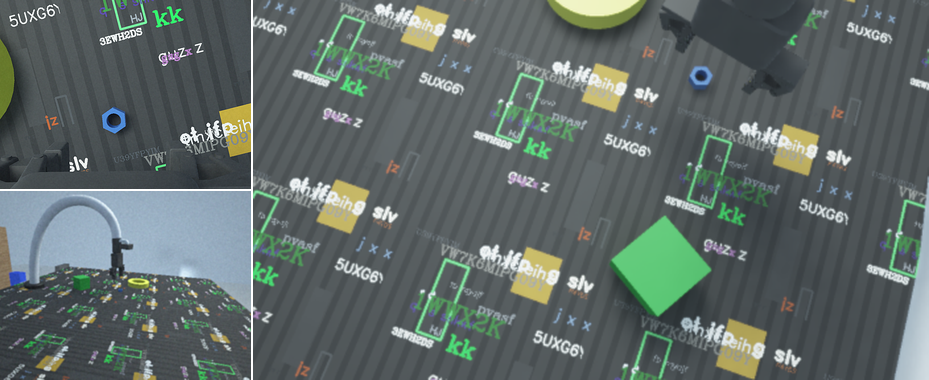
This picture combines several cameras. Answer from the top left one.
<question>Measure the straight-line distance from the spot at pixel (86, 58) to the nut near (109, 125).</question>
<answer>About 6.3 centimeters</answer>
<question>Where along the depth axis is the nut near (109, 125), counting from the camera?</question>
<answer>About 19.7 centimeters</answer>
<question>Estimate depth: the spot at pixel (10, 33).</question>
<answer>About 20.6 centimeters</answer>
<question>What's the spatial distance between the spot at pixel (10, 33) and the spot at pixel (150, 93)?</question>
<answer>About 13.6 centimeters</answer>
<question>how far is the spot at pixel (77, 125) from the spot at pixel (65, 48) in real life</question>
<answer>About 6.9 centimeters</answer>
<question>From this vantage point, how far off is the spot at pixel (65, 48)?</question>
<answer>About 20.3 centimeters</answer>
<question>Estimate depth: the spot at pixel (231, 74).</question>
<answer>About 19.5 centimeters</answer>
